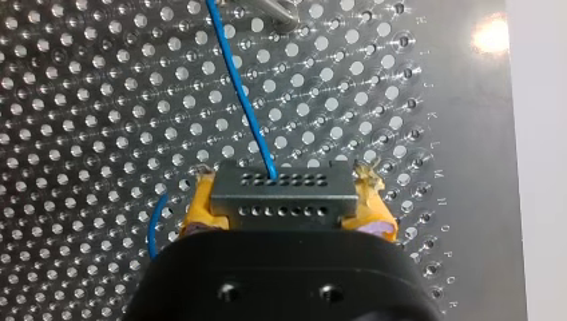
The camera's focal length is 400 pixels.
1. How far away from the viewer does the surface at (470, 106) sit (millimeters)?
around 286 millimeters
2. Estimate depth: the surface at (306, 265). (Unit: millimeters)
around 81 millimeters
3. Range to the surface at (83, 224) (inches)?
around 13.1 inches
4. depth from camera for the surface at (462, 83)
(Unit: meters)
around 0.283 meters
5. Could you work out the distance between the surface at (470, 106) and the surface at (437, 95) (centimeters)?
around 2.3 centimeters
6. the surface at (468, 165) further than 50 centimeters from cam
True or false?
false
